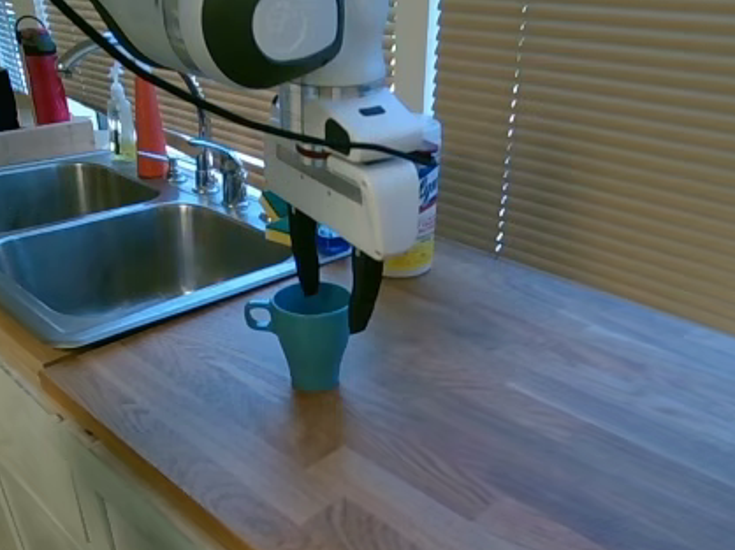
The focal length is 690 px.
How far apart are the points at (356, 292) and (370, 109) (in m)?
0.16
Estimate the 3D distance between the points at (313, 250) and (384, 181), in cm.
17.4
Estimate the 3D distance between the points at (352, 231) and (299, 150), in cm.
8.2
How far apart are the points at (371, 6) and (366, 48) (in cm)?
2.8
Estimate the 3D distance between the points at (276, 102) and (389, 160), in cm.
17.5
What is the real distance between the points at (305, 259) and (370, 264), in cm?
10.6
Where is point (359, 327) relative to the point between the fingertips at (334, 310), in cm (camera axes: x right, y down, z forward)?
2.3, 2.0, -3.8
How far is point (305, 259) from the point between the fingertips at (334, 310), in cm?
5.8
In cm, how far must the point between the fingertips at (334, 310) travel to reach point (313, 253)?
5.9
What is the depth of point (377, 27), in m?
0.51
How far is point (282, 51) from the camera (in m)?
0.45
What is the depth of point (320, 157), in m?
0.56
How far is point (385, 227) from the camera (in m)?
0.53
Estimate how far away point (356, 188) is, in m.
0.55
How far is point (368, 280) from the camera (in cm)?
60.4
